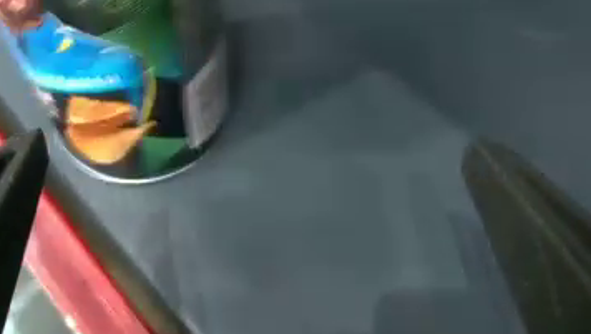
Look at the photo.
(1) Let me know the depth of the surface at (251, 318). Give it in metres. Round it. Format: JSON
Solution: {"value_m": 0.16}
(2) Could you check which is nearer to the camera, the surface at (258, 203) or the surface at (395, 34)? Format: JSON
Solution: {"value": "surface at (258, 203)"}
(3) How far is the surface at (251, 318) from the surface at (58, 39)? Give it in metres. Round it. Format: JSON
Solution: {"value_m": 0.10}
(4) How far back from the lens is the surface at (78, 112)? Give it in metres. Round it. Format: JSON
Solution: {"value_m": 0.15}
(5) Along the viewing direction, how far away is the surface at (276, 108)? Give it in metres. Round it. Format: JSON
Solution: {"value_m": 0.20}
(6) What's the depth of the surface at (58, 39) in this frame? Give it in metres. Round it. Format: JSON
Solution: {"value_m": 0.12}
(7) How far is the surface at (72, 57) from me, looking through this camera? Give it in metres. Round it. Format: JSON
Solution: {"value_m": 0.13}
